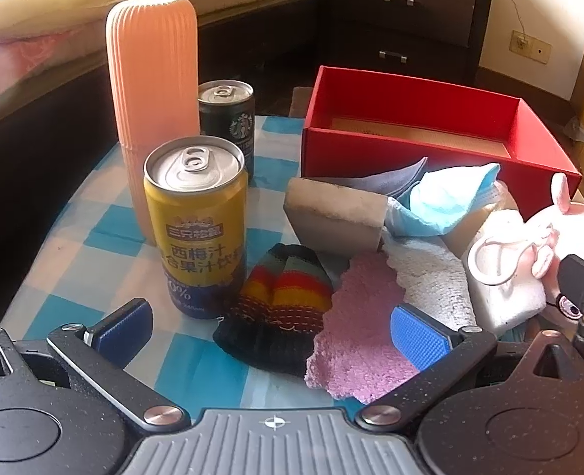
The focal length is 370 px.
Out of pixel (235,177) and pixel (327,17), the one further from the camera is pixel (327,17).
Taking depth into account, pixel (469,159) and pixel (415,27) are 33 in apart.
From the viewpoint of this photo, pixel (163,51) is 7 in away.
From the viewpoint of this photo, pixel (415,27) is 36 in away.
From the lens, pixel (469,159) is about 11 in away.
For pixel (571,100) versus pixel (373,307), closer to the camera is pixel (373,307).
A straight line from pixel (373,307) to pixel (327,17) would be 43 in long.
